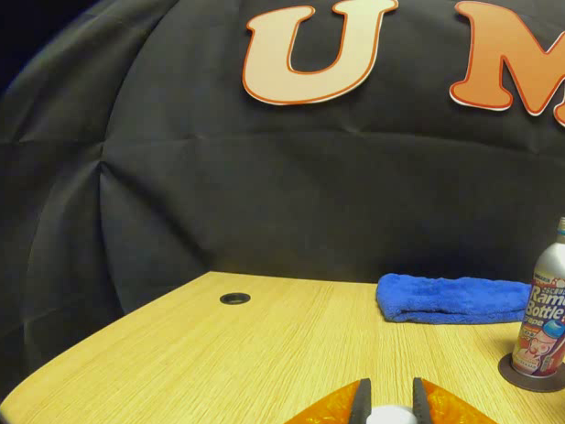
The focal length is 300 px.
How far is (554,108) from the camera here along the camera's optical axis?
0.337 meters

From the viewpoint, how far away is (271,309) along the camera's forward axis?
1.559 ft

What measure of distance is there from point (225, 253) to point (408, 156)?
44.3 centimetres

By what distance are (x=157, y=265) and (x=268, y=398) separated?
538 millimetres

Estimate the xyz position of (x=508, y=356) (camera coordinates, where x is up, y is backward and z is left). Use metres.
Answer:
(-0.194, -0.229, -0.259)

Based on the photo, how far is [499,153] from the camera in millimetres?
410

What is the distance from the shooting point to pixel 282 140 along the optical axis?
1.860ft

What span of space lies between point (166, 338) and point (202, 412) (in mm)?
178

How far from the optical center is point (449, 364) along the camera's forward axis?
248 mm

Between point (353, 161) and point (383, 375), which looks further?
point (353, 161)

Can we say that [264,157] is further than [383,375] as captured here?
Yes

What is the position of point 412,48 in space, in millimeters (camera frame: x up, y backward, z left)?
(370, -447, -204)

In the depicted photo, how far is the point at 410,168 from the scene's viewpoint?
1.593ft

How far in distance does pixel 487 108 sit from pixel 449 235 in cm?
28.7

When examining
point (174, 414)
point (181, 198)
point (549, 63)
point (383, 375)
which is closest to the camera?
point (174, 414)

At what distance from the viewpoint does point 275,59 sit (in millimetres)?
557

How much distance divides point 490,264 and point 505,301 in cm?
12.5

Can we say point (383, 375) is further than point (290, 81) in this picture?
No

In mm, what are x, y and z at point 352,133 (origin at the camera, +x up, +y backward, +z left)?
(168, -517, -118)

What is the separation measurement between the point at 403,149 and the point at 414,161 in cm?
3.2

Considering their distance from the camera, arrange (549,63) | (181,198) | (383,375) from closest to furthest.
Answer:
(383,375) → (549,63) → (181,198)

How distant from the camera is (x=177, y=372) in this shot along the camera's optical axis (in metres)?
0.273

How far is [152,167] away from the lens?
640mm
